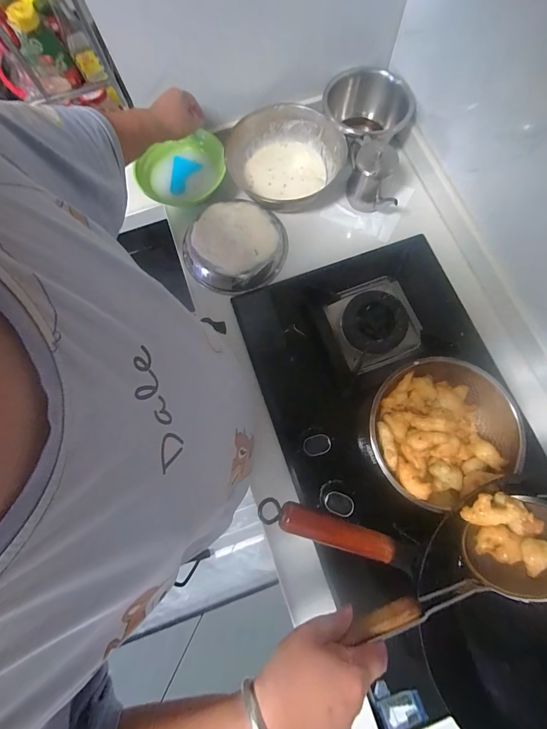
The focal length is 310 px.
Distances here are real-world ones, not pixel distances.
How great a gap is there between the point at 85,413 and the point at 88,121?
426 millimetres

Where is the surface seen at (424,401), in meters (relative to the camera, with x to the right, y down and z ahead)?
(0.268, 0.064, 0.545)

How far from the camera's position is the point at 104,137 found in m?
0.417

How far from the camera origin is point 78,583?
0.599 feet

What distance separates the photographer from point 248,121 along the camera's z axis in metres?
0.681

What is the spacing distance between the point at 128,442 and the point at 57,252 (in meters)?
0.139

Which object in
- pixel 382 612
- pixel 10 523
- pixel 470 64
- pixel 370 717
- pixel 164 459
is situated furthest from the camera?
pixel 470 64

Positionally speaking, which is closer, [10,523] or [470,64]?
[10,523]

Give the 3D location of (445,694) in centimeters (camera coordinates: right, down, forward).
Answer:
(20.2, 38.5, 37.5)

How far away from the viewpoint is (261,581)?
1224mm

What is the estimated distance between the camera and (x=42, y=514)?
169 mm

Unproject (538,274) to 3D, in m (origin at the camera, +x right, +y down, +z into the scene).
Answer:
(0.486, -0.166, 0.549)

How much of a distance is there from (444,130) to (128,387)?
776 millimetres

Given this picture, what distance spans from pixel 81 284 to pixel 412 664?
0.702 metres

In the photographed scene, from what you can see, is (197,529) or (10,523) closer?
(10,523)

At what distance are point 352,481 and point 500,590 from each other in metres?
0.238

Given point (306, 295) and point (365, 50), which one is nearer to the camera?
point (306, 295)

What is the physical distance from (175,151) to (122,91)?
0.138 metres

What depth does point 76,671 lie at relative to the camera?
190mm

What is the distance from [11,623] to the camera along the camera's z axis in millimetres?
156

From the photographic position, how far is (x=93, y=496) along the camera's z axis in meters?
0.194

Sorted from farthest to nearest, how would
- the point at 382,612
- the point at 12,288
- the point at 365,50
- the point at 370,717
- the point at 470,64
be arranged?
the point at 365,50 > the point at 470,64 > the point at 370,717 > the point at 382,612 > the point at 12,288

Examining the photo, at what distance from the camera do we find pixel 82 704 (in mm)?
295
